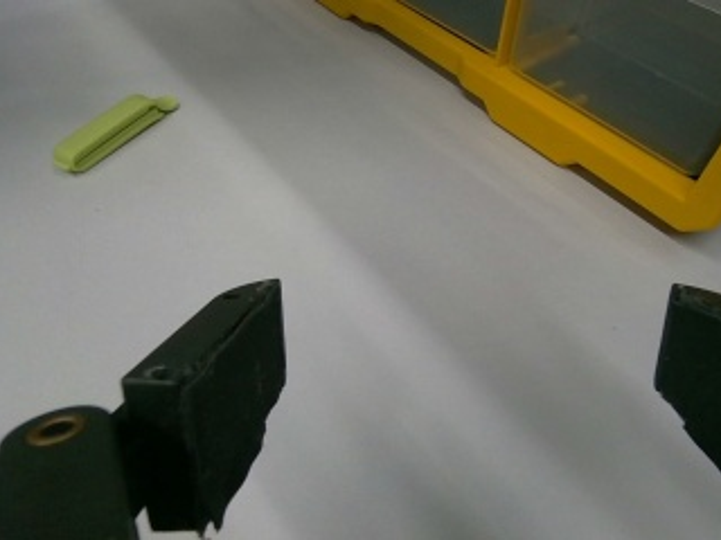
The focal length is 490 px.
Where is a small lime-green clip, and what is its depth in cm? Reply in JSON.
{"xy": [95, 140], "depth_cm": 22.8}
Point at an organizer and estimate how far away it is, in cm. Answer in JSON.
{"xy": [668, 93], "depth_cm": 20.4}
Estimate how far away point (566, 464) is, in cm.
16.0
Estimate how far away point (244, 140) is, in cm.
25.2
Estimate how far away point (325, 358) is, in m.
0.179
